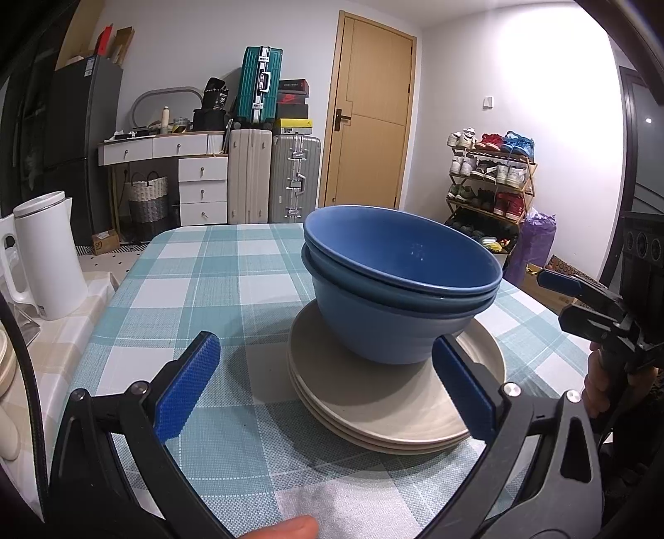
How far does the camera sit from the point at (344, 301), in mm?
167 mm.
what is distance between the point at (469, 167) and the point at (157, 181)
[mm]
2635 mm.
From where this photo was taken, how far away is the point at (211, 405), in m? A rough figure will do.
0.18 m.
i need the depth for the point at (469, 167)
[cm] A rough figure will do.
184 cm.
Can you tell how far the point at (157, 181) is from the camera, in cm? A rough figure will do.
168 cm.
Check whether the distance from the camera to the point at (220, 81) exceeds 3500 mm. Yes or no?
No.
